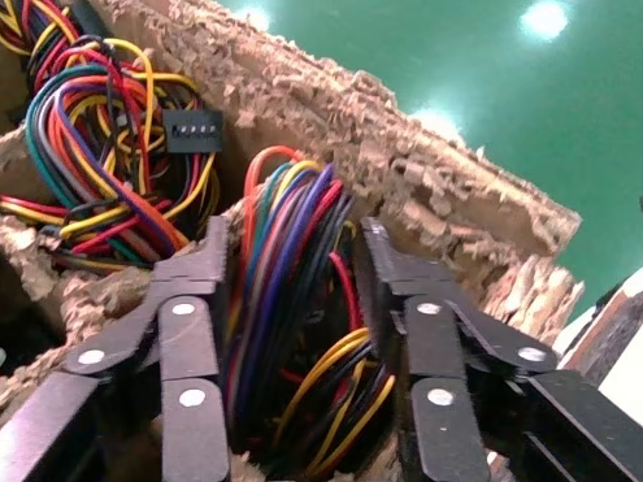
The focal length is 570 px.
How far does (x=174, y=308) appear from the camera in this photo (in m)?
0.116

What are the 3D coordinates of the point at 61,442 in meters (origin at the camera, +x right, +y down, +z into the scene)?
(-0.040, 0.031, 0.083)

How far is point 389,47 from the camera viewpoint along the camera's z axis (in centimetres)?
154.9

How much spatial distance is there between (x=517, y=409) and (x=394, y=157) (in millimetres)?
96

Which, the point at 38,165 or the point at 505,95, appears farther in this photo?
the point at 505,95

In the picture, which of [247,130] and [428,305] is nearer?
[428,305]

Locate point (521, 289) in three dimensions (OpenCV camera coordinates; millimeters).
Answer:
(53, 13, 158)

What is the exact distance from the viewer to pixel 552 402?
0.314 ft

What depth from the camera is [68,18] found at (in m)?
0.212

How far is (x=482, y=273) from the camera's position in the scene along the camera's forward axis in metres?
0.176

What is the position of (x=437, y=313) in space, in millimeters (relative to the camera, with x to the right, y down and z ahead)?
(23, 15, 117)

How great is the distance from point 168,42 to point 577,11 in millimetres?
1769

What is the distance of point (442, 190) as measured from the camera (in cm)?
17.6

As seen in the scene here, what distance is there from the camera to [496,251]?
0.563 feet

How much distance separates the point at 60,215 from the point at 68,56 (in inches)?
2.10

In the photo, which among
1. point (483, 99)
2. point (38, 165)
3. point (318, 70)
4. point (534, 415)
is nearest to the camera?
point (534, 415)

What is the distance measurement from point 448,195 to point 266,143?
0.070m

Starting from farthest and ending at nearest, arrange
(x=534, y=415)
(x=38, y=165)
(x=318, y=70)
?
1. (x=318, y=70)
2. (x=38, y=165)
3. (x=534, y=415)

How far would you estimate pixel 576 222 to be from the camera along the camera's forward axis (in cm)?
16.8

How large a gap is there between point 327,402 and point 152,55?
0.149 metres

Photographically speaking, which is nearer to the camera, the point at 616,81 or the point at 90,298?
the point at 90,298

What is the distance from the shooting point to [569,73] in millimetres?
1550

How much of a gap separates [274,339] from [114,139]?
0.089m
